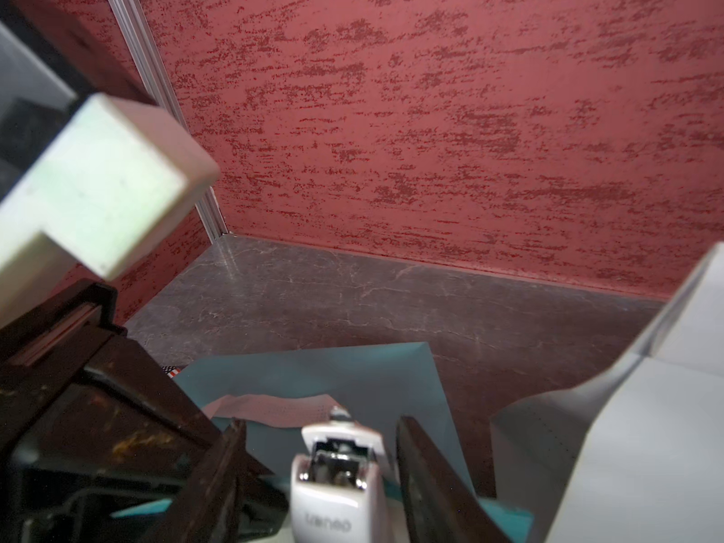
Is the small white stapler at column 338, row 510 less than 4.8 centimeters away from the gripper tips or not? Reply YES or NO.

YES

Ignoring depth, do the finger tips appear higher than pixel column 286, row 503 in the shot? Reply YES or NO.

YES

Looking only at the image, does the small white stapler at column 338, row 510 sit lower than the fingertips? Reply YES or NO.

YES

